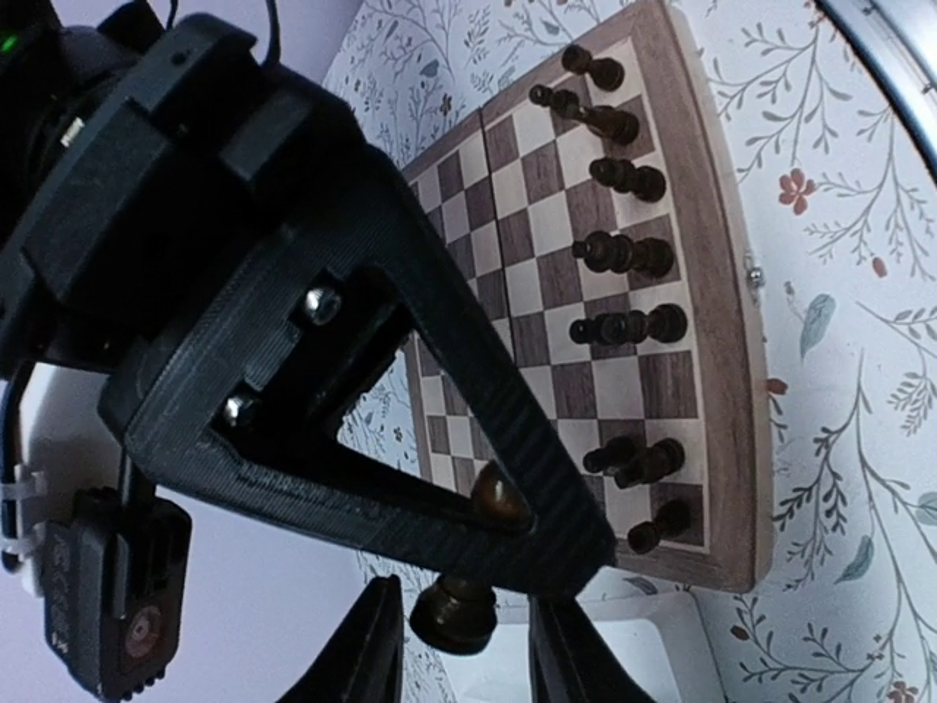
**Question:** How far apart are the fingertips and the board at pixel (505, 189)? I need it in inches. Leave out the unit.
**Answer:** 9.7

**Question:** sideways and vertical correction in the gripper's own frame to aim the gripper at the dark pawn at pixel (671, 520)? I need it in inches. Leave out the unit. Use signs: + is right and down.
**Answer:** (3.8, 3.0)

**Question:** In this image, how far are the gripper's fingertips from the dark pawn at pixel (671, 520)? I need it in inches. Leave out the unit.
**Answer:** 6.1

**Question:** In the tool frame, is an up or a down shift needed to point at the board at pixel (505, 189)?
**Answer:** up

